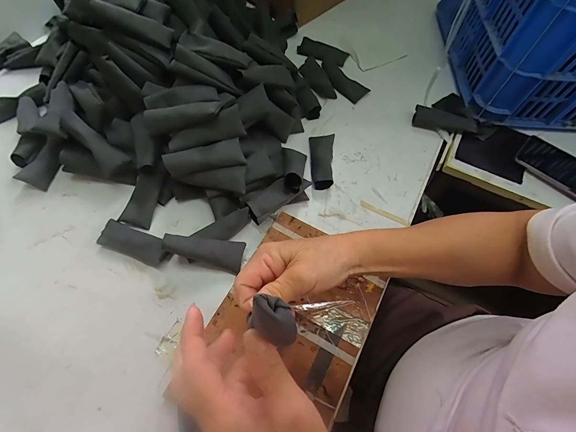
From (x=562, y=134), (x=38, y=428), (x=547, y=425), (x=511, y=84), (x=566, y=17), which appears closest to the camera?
(x=547, y=425)

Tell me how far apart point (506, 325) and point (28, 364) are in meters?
0.572

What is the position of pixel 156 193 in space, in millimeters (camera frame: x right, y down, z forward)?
(-200, -34, 445)

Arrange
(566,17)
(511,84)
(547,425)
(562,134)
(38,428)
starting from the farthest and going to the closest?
(562,134) → (511,84) → (566,17) → (38,428) → (547,425)

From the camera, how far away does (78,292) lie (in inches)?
15.56

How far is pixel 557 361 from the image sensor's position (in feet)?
0.622

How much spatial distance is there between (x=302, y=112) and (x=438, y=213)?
0.326 m

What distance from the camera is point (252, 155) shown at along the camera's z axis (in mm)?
448

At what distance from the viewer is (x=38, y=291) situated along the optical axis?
0.394 meters

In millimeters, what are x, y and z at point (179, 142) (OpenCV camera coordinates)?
(-149, -101, 401)

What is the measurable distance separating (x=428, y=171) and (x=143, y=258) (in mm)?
456

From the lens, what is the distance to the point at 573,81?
43.2cm

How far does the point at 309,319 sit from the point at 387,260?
144 mm

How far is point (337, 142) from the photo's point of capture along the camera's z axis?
508mm

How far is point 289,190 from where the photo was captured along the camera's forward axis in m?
0.420

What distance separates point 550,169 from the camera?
618 mm

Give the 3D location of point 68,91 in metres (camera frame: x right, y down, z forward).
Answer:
(-0.354, -0.201, 0.471)

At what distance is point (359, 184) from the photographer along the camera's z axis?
0.476 meters

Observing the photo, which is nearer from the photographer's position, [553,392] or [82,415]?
[553,392]

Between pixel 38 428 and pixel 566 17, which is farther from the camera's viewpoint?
pixel 566 17

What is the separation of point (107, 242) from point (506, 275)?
0.493 metres

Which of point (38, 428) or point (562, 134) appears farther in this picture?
point (562, 134)

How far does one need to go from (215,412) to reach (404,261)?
0.203 metres
